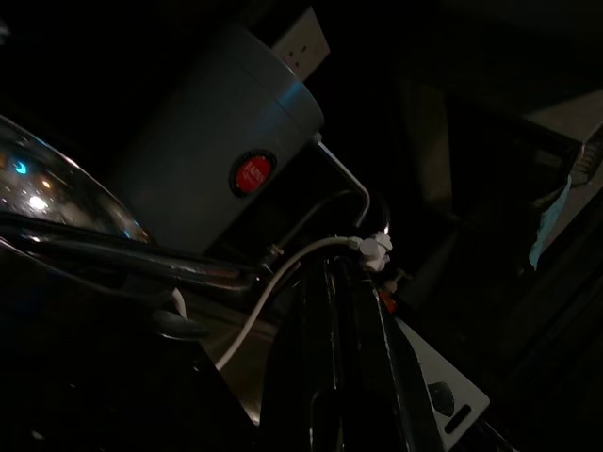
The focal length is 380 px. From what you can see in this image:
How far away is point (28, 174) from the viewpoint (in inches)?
9.09

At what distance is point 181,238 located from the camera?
0.329 metres

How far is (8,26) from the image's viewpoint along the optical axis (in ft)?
0.984

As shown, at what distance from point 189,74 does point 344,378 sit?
0.320m

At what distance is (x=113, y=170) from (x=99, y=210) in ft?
0.209

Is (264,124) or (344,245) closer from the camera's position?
(264,124)

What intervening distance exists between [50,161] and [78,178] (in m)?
0.020

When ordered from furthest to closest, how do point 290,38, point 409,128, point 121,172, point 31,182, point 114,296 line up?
point 409,128, point 290,38, point 121,172, point 31,182, point 114,296

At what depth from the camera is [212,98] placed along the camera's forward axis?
0.314 meters

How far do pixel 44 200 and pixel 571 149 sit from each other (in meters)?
0.635

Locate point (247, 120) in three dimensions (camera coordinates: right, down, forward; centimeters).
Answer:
(-4.8, -9.2, 31.9)

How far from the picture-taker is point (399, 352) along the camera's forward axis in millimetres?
74

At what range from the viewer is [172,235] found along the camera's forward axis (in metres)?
0.322

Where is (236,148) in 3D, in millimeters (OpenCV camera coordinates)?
(-58, -69, 322)

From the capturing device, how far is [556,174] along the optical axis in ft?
1.950

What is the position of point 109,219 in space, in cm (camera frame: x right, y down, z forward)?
(-14.0, -0.6, 26.8)

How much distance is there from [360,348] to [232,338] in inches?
22.09

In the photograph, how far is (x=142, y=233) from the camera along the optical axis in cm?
28.3

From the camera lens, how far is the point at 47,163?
246mm

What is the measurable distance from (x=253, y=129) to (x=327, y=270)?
0.824ft

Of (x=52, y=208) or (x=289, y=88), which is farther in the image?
(x=289, y=88)

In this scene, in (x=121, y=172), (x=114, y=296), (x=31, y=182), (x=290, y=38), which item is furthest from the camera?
(x=290, y=38)
